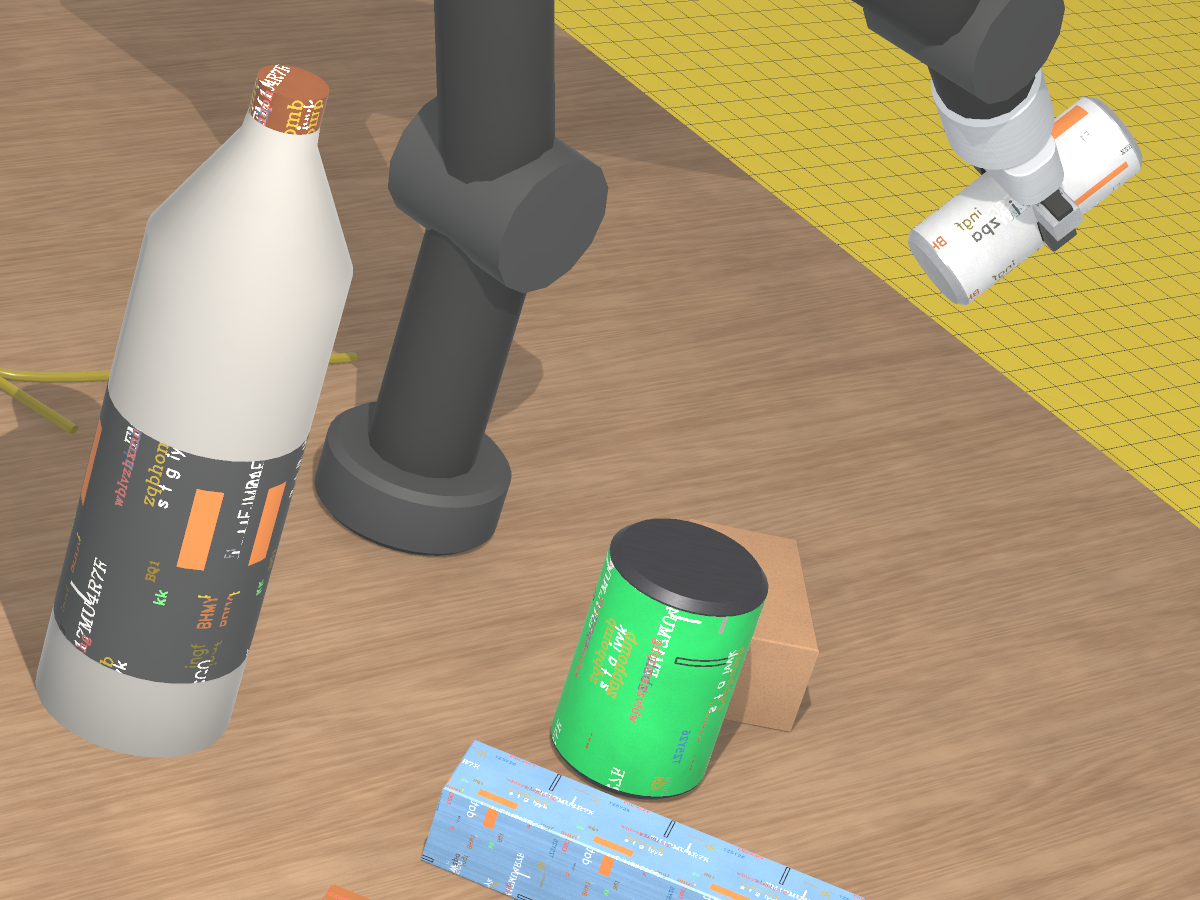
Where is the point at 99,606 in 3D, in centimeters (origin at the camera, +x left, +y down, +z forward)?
(21.4, 6.7, 171.0)

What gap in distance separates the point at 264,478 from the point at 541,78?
25.6cm

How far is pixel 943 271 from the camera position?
224.2 cm

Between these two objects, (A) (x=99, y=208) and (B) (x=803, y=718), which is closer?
(B) (x=803, y=718)

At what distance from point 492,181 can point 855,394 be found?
1.372ft

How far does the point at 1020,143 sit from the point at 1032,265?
1803 millimetres

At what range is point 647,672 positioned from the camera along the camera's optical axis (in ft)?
5.833

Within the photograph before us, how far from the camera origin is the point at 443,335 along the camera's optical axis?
6.235 feet

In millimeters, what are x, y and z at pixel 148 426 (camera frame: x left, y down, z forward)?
(188, -10, 1664)

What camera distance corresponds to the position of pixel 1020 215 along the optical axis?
7.360 feet

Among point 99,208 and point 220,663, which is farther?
point 99,208

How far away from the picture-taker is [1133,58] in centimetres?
448.5

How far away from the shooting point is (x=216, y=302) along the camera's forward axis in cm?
162.8

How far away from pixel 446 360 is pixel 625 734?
221 millimetres

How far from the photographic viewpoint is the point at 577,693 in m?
1.807

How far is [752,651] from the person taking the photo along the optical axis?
1872 millimetres

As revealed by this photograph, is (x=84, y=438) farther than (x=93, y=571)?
Yes

